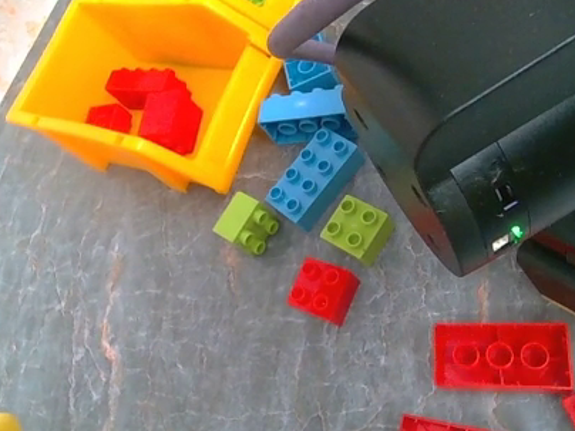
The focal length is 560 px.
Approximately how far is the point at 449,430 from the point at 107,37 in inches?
15.62

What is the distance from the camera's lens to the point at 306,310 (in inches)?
13.02

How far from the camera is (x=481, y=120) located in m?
0.106

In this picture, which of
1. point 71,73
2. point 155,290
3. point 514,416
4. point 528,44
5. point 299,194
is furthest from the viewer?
point 71,73

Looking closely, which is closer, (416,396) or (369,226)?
(416,396)

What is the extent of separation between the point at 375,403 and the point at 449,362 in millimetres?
52

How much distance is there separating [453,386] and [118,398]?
225mm

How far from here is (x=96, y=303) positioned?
16.64 inches

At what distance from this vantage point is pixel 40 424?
0.400 meters

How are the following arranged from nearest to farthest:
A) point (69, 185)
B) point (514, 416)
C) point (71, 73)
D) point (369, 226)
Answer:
point (514, 416), point (369, 226), point (71, 73), point (69, 185)

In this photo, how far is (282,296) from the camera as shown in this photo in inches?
14.21

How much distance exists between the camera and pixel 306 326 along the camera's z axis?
0.346 metres

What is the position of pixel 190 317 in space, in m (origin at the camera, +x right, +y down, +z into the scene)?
(-0.067, 0.071, 0.384)

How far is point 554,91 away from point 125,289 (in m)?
0.362

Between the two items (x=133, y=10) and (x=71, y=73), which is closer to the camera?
(x=133, y=10)

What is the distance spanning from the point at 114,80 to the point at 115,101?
3.0 cm

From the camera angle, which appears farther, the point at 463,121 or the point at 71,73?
the point at 71,73

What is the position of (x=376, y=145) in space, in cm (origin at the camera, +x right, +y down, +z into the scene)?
(2.3, -1.8, 14.3)

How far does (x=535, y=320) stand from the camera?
29.3 cm

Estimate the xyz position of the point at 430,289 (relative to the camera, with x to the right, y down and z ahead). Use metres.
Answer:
(0.083, 0.043, 0.323)

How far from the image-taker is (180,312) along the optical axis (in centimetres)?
38.9

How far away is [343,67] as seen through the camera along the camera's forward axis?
125mm

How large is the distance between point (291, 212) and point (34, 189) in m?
0.273
